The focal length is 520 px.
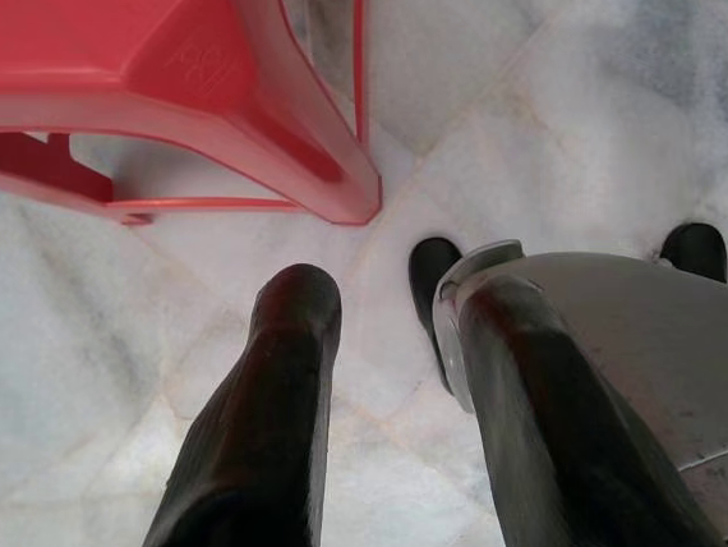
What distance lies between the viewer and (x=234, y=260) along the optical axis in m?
0.639

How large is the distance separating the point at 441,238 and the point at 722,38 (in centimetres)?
38.6

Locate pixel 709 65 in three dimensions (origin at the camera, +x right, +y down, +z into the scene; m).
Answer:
(0.392, -0.236, 0.585)

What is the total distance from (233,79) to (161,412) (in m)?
0.560

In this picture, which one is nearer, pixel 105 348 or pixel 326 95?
pixel 326 95

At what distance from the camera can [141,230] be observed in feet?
2.116

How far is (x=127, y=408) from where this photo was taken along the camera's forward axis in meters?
0.671

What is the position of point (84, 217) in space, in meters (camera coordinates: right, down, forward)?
(-0.350, -0.069, 0.649)

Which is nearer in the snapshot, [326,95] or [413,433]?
[326,95]

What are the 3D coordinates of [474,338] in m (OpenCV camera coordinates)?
(0.019, 0.011, 0.092)

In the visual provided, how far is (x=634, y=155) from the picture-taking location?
23.61 inches

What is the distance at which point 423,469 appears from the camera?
0.646 meters

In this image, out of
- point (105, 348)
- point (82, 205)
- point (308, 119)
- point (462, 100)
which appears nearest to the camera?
point (308, 119)

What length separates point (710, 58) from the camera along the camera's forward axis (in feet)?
1.914

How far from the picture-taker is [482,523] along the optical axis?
0.647m

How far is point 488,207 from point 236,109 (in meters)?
0.436

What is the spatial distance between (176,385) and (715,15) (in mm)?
773

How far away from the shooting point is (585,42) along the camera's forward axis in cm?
59.2

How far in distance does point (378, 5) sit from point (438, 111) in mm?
142

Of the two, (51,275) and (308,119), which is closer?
(308,119)

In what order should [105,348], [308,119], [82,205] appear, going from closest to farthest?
[308,119]
[82,205]
[105,348]

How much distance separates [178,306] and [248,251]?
11.5 centimetres

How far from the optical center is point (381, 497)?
65.4 centimetres
